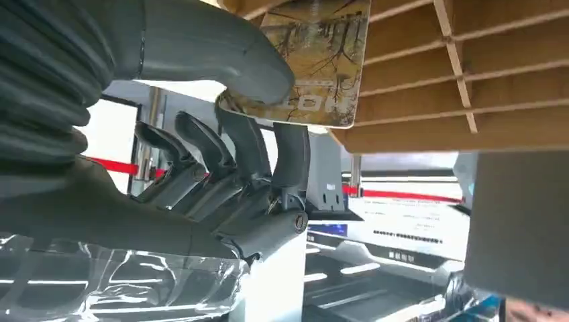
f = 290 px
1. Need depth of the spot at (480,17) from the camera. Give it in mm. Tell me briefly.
About 120 mm.
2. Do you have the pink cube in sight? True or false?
False.
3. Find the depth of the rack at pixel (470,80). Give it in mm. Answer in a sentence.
The rack at pixel (470,80) sits about 144 mm away.
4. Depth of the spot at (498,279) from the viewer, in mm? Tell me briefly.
Estimated at 221 mm.
